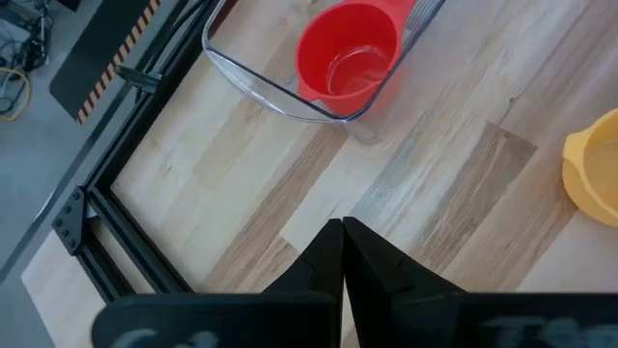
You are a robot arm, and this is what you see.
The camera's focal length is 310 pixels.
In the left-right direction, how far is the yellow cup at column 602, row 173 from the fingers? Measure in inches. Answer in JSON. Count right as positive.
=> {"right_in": 7.6}
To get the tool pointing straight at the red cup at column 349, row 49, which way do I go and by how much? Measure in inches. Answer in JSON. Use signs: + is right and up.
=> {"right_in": 1.0, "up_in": 2.7}
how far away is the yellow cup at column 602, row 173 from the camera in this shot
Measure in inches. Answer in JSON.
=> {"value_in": 8.6}
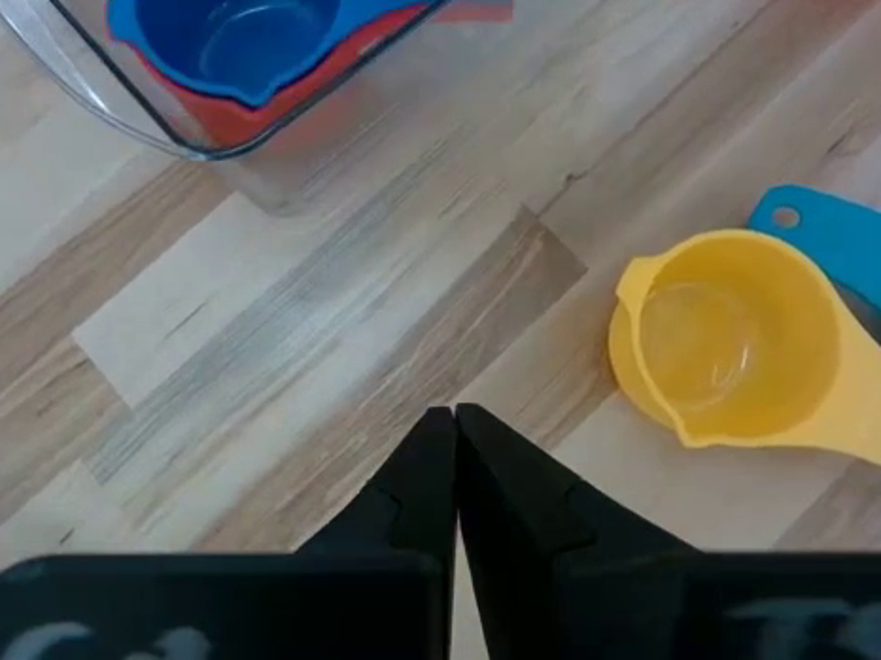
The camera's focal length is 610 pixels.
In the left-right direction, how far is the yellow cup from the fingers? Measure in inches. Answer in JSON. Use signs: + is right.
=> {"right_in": 5.4}
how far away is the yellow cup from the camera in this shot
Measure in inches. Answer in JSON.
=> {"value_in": 9.9}
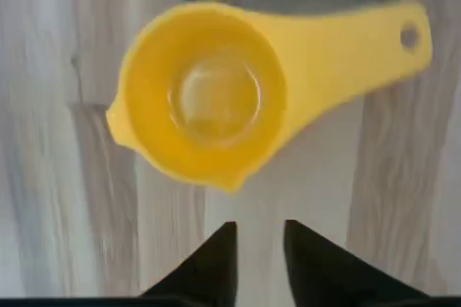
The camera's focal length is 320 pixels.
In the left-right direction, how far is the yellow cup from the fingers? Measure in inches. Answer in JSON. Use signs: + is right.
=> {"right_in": -0.3}
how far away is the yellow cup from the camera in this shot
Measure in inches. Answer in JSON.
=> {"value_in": 7.0}
